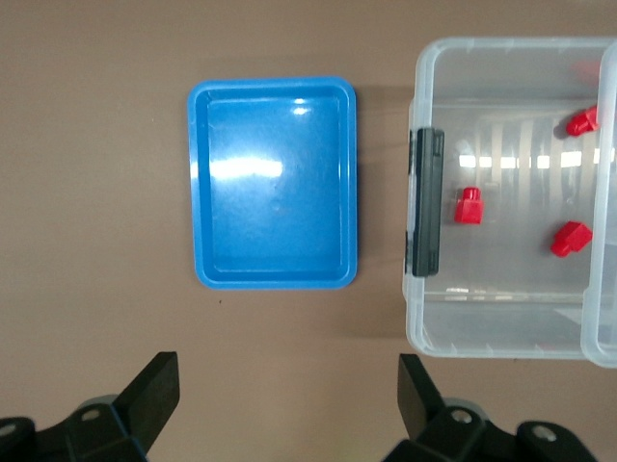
> Of the two objects the small blue tray at (273, 140) and the red block at (575, 235), which is shorter lengthwise in real life?
the red block
> To place the small blue tray at (273, 140) at the lid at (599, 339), which direction across the image would it travel, left or right?
right
> Picture-wise, is the red block at (575, 235) up or down from the small blue tray at (273, 140)?
down
> The red block at (575, 235) is fixed in place; which horizontal direction should the small blue tray at (273, 140) be shifted to reach it?
right
> The lid is the destination. Which way should the box at (502, 298) be pushed: left or right?
right
> Determine whether the red block at (575, 235) is down or up from the lid in the image.
up
> Image-space vertical direction needed to move the small blue tray at (273, 140) onto the box at (502, 298): up or down?
down
